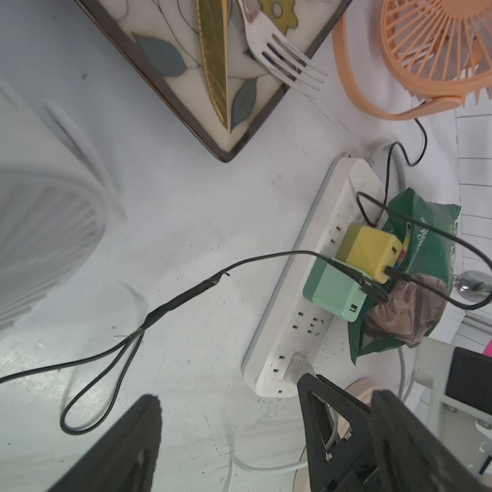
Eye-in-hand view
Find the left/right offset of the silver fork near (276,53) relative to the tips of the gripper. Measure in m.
0.019 right
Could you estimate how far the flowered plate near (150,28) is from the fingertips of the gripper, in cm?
16.9
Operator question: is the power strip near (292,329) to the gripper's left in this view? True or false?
false
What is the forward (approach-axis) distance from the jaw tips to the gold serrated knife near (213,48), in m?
0.129
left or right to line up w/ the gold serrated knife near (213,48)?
left
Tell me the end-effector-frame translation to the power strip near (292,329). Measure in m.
0.044 right, 0.102 down, 0.143 forward
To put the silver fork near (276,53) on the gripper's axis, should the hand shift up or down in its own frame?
up
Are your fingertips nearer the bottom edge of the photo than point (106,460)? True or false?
false
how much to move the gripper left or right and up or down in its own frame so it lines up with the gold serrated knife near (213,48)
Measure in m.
0.020 left, 0.111 up
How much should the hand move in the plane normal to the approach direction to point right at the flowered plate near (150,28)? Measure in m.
0.050 left, 0.117 up
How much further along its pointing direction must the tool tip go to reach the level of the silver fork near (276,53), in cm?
16.2
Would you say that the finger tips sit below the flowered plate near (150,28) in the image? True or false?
true
